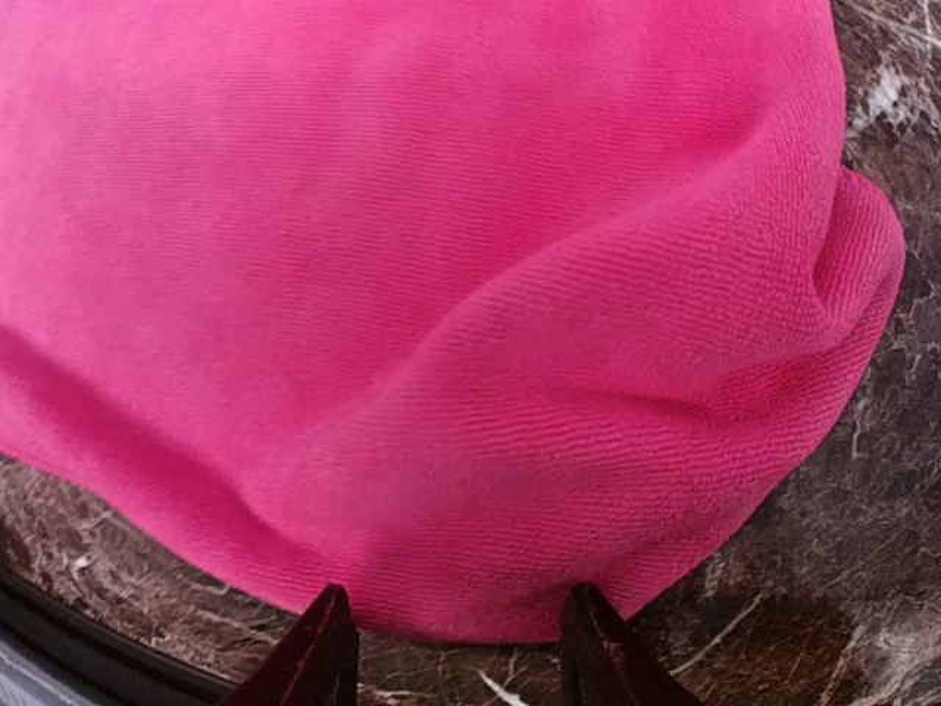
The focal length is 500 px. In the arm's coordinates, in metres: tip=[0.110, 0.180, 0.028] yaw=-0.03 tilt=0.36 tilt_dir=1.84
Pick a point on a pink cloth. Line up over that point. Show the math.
Pink cloth: pixel (262, 302)
Going straight down, the gripper lands at: (463, 587)
Offset right in the picture: about -0.046 m
Offset up in the picture: about 0.062 m
Picture right, in the arm's axes = (cos(yaw), sin(yaw)) = (cos(-0.03), sin(-0.03)) = (1.000, -0.030)
Picture up, in the arm's axes = (-sin(yaw), cos(yaw)) = (0.030, 1.000)
Move = offset right * picture right + offset up * picture up = -0.046 * (1.000, -0.030) + 0.062 * (0.030, 1.000) = (-0.044, 0.063) m
Target = tip + move = (0.110, 0.180) + (-0.044, 0.063) = (0.066, 0.243) m
Length of the move = sqrt((-0.044)^2 + 0.063^2) = 0.077 m
Lined up to begin with (within 0.02 m)? 0.077 >= 0.02, so no
